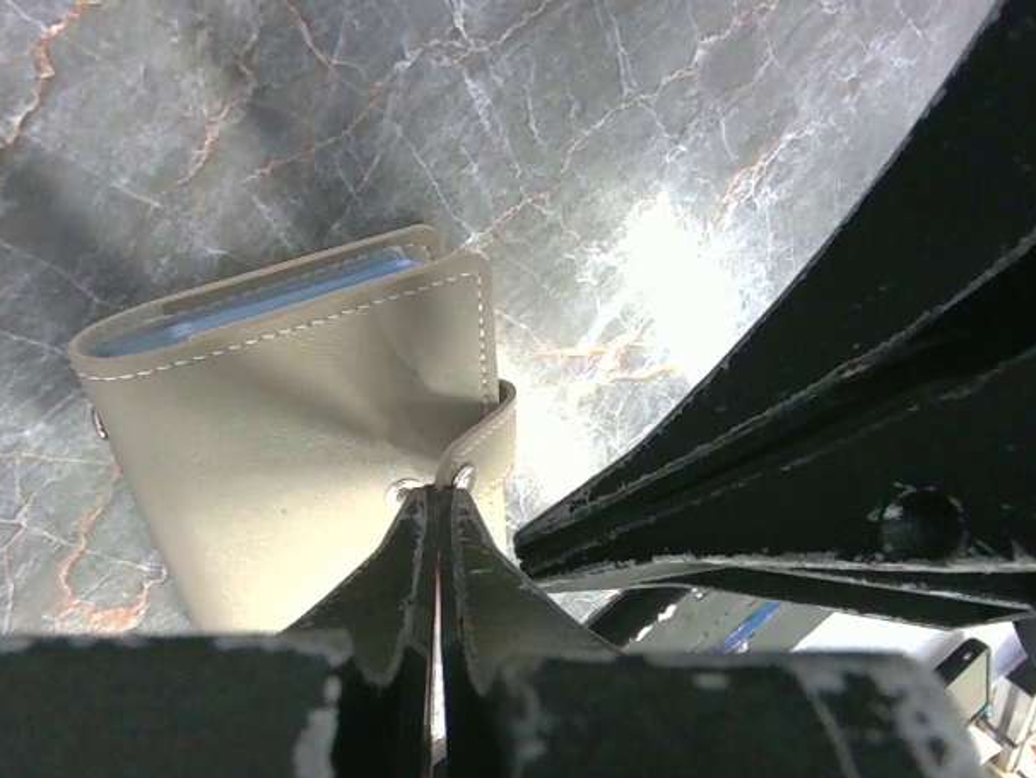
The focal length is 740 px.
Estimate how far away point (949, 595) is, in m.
0.110
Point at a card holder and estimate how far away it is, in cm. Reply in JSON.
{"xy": [300, 394], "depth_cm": 13.1}
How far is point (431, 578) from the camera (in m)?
0.098
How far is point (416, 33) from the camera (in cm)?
13.6
